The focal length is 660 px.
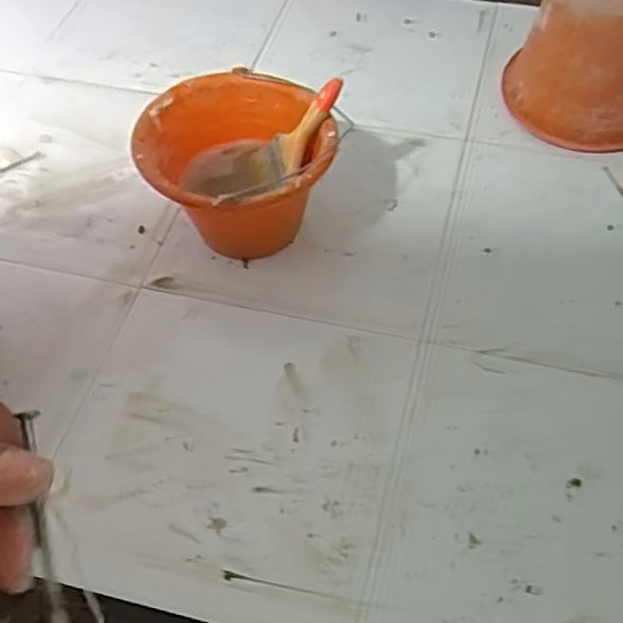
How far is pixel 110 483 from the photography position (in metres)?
0.787

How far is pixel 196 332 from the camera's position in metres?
0.906

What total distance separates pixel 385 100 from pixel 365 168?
0.193 meters

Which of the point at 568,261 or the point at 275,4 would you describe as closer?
the point at 568,261

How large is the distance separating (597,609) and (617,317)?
1.304 ft

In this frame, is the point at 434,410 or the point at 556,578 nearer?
the point at 556,578

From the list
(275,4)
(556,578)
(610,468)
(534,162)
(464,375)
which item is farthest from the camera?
(275,4)

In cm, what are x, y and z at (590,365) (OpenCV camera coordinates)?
(36.5, 7.1, 84.5)

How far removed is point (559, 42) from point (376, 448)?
0.688m

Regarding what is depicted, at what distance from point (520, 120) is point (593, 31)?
0.567 feet

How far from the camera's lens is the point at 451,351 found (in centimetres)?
87.4

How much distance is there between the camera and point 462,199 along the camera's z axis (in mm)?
1015

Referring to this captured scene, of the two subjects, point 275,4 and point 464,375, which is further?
point 275,4

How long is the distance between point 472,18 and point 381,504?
1001 mm

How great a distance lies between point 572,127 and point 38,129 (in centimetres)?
88.9

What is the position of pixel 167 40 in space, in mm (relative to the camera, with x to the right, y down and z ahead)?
(-282, -531, 1370)

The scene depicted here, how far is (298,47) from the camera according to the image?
1.278 metres

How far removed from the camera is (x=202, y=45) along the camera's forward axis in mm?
1336

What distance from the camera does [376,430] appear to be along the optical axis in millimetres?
804

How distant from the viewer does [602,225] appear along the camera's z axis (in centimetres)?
99.2

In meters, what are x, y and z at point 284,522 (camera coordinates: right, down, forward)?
(-0.031, 0.243, 0.745)

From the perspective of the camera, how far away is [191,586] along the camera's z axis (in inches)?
28.05

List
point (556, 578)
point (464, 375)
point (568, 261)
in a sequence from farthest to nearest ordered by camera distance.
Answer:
point (568, 261)
point (464, 375)
point (556, 578)
